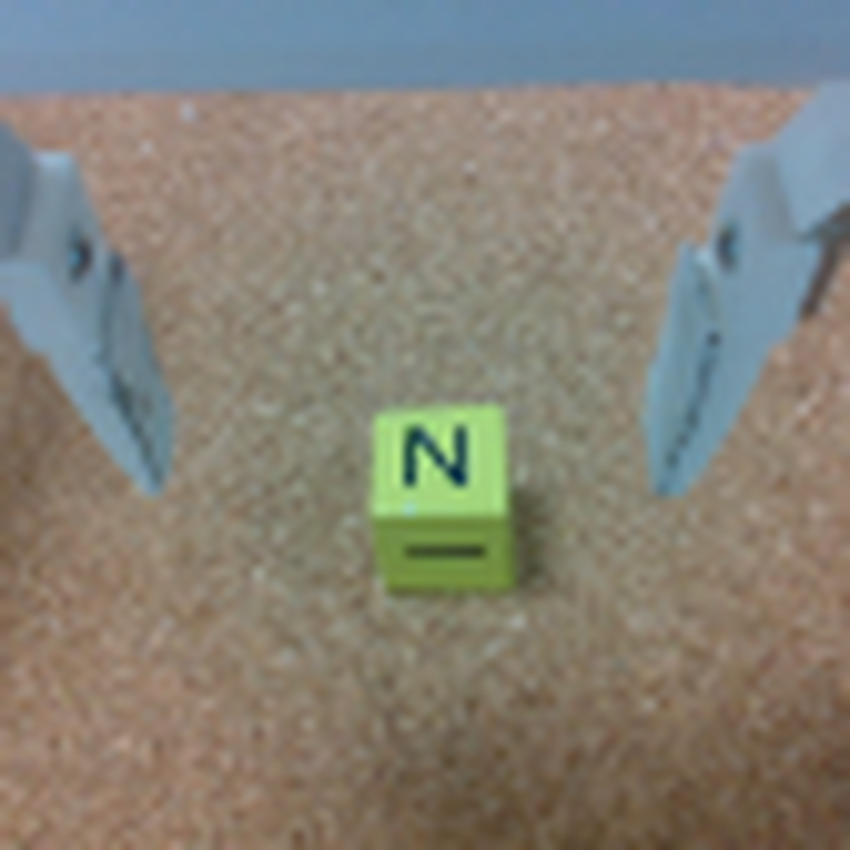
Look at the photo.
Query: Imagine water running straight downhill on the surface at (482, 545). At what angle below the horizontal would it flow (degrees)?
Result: 87 degrees
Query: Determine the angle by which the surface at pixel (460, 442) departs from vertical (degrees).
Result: 84 degrees
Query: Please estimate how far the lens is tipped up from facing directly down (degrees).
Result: 40 degrees
